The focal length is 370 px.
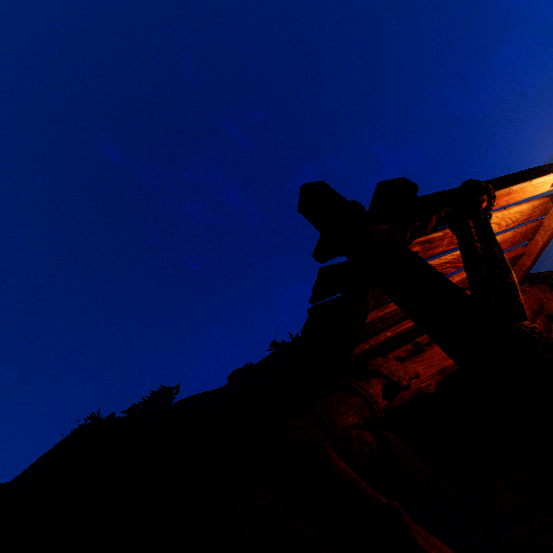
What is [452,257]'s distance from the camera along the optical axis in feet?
13.1

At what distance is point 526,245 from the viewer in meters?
5.36

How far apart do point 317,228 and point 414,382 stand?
2596 millimetres

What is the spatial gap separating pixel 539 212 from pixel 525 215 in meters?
0.43

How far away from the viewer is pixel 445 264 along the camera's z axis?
3985 millimetres

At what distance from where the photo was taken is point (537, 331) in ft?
5.07

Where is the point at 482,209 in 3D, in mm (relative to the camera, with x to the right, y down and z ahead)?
(1639, -527, 2880)

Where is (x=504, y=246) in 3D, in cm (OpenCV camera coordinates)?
(297, -39, 474)

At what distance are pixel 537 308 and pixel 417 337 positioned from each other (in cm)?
211

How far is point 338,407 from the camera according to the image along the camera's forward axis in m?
3.83

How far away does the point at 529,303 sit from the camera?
557 centimetres

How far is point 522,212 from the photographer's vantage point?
4.41m

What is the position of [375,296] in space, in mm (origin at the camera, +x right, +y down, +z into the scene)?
(877, 169, 3192)

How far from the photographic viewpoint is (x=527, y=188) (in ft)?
10.4

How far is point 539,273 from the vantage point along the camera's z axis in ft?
28.8
